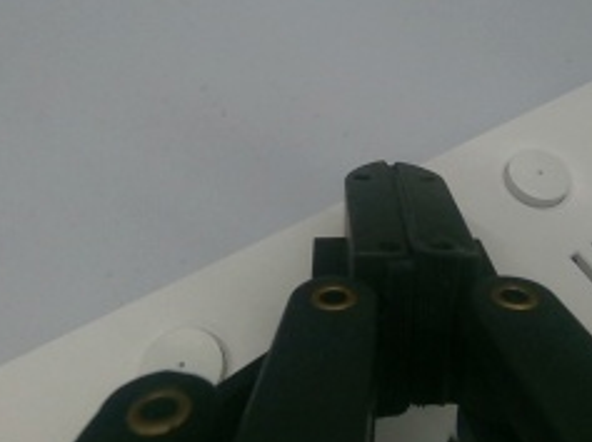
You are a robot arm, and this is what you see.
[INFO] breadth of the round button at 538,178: 0.015 m
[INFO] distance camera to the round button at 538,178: 0.120 m
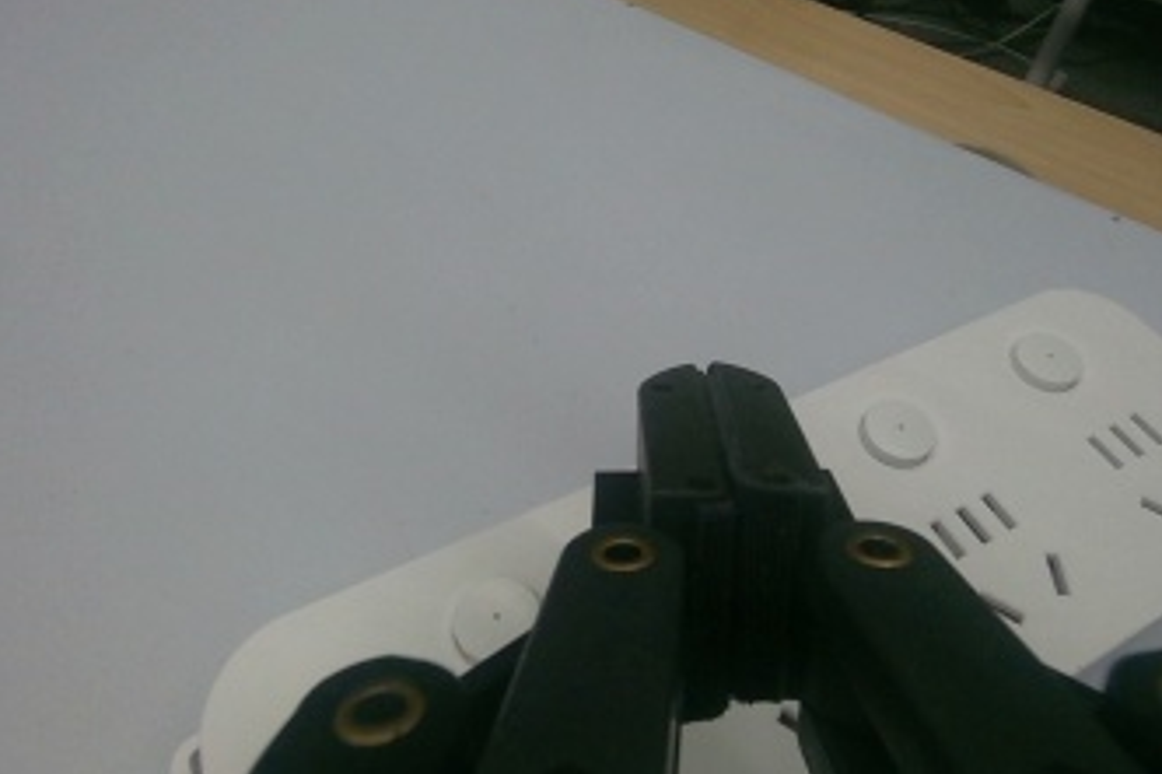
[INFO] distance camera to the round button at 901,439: 0.146 m
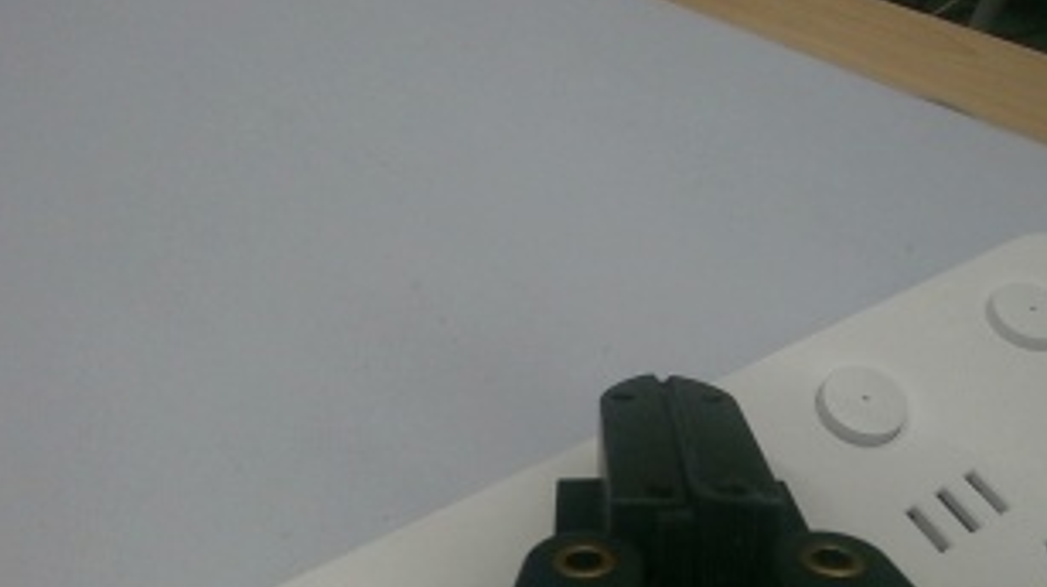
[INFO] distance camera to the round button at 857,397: 0.122 m
